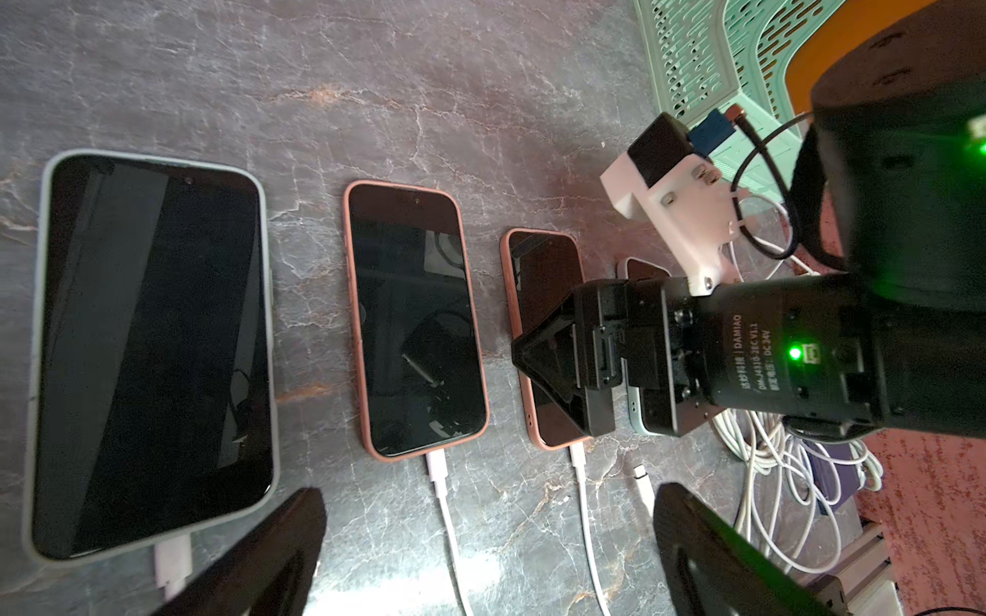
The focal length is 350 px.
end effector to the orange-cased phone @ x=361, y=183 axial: 151mm
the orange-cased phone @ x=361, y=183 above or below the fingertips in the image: Above
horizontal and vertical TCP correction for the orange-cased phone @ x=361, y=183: Left 76mm / up 56mm
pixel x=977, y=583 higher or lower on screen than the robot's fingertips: Lower
